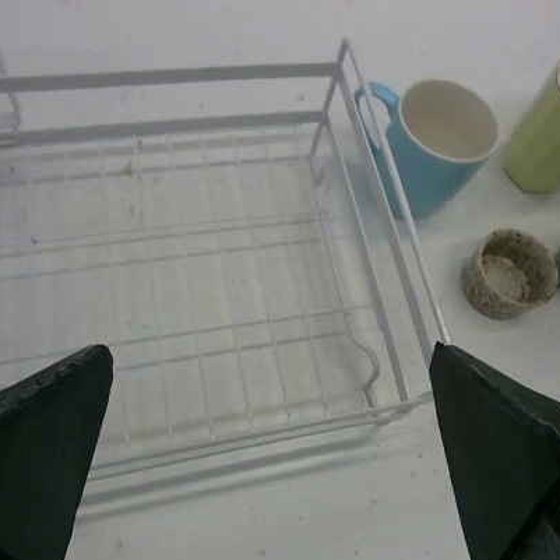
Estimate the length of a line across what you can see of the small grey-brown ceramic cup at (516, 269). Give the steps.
Actual size: about 7.8 cm
Opposite edges: (476, 309), (541, 245)
Size in the image = sqrt((541 - 476)^2 + (309 - 245)^2) = 91 px
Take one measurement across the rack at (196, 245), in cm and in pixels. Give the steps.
Actual size: about 28.7 cm
Opposite edges: (101, 478), (169, 70)
Size in the image = sqrt((169 - 101)^2 + (478 - 70)^2) = 414 px
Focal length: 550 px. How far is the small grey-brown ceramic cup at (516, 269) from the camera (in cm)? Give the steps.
Distance from the camera = focal length * actual size / size in the image = 550 * 7.8 / 91 = 47.1 cm
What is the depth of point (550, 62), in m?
0.618
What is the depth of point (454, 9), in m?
0.629
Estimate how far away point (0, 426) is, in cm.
10.7
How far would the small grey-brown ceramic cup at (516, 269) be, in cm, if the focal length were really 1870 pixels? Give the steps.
Distance from the camera = focal length * actual size / size in the image = 1870 * 7.8 / 91 = 160.3 cm
